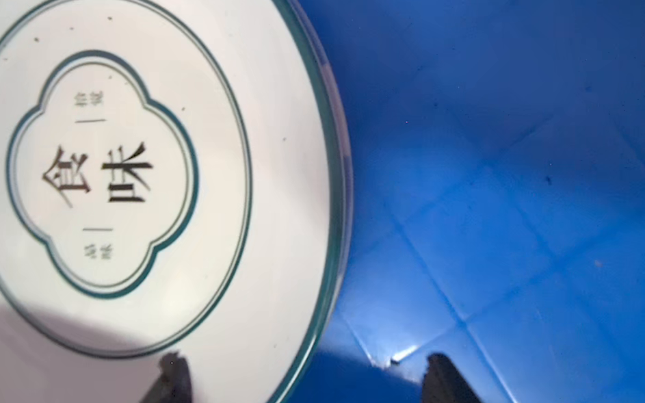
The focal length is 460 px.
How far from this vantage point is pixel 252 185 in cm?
15.5

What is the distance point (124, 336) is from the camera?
0.591ft

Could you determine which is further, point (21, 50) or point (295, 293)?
point (21, 50)

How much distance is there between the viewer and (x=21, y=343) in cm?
18.8

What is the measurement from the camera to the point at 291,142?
0.459ft

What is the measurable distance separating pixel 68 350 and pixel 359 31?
158 mm

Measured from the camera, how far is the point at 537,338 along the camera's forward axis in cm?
15.9

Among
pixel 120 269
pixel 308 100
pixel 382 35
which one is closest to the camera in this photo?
pixel 308 100

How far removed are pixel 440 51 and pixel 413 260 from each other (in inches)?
2.66

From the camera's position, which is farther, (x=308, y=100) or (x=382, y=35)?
(x=382, y=35)

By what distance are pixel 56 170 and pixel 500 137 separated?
6.43 inches

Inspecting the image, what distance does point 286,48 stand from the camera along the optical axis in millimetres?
130

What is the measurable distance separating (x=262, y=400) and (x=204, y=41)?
108 mm

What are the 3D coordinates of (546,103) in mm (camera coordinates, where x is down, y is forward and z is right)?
(-30, 144, 70)

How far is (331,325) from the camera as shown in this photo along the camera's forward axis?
0.18 meters

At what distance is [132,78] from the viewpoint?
0.16 meters

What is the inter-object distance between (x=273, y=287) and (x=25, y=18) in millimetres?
133

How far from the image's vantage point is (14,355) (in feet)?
0.61

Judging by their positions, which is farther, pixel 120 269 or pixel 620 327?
pixel 120 269

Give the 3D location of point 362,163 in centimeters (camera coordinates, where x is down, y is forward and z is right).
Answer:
(-1.4, 16.3, 1.4)

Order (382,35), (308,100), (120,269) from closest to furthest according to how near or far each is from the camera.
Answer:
(308,100) < (382,35) < (120,269)

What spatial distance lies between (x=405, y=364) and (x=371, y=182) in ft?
0.20

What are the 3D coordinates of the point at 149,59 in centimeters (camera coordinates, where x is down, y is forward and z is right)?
(-4.8, 15.6, -6.2)
